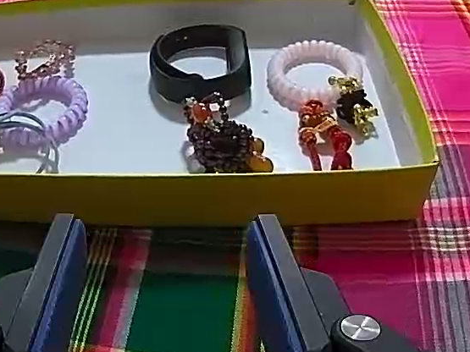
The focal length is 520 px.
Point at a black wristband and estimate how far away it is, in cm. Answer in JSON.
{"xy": [234, 49], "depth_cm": 27.4}
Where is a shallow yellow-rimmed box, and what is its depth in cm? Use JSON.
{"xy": [149, 199], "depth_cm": 19.9}
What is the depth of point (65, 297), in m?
0.096
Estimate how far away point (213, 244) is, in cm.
20.4
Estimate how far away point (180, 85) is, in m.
0.261
